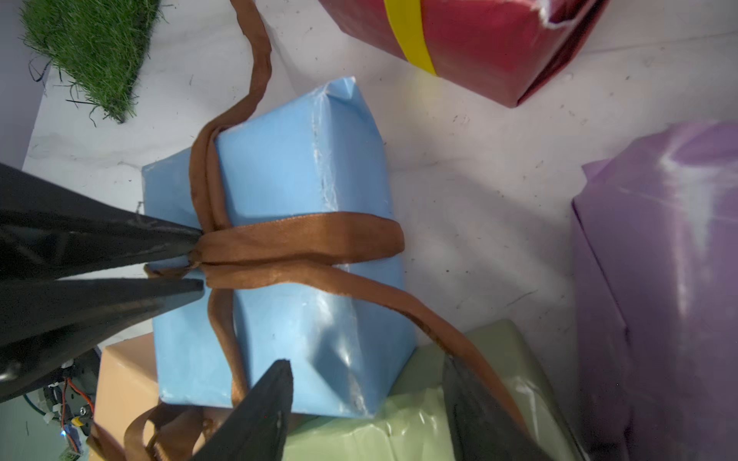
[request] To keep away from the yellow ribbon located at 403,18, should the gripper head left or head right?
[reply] left
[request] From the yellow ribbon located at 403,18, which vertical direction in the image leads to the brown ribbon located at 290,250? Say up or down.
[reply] down
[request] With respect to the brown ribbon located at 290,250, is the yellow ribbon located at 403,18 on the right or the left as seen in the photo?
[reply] right
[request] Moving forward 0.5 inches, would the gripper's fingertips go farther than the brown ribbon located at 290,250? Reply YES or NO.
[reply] NO
